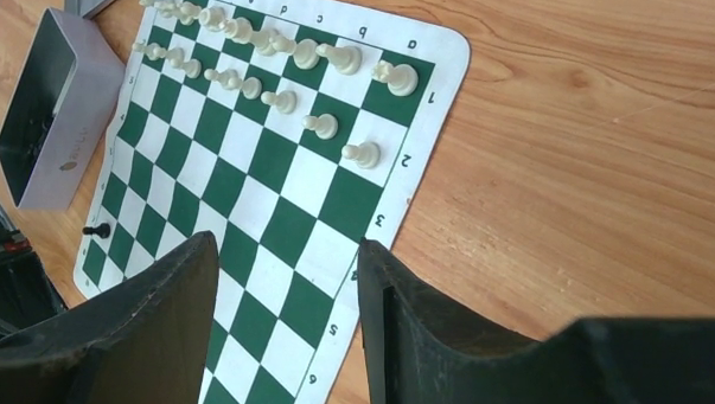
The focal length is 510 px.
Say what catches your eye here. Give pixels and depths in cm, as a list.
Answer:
- counter [638, 82]: 22.7 cm

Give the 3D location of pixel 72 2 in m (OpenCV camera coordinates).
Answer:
(-0.325, -0.228, 0.541)

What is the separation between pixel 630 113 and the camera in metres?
0.228

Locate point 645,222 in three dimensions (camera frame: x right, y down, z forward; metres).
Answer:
(0.119, 0.008, 0.224)

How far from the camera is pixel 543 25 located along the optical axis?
0.250m

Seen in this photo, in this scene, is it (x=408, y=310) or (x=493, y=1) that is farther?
(x=493, y=1)

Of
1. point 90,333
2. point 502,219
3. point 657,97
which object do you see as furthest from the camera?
point 502,219

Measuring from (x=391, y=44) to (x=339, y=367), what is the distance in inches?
7.65

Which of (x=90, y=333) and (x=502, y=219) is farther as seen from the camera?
(x=502, y=219)

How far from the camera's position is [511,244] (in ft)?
0.836

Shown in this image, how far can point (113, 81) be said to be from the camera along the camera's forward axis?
463 mm

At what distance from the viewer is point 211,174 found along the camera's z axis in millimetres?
386

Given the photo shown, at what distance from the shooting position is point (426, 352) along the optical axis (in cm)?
6.8

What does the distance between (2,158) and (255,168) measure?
0.380 m

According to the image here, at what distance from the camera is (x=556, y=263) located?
24.3 cm

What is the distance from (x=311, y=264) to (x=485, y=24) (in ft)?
0.565

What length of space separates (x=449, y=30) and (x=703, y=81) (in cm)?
11.6

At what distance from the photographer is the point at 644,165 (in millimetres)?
225
